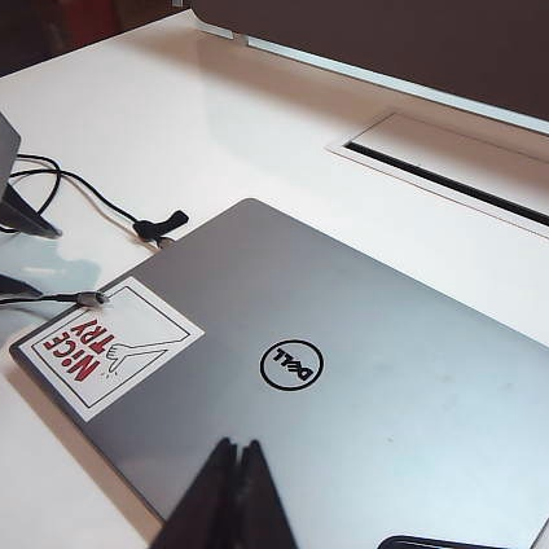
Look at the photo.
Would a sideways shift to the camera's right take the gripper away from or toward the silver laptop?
Toward.
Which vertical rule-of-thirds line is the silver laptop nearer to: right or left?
Right.
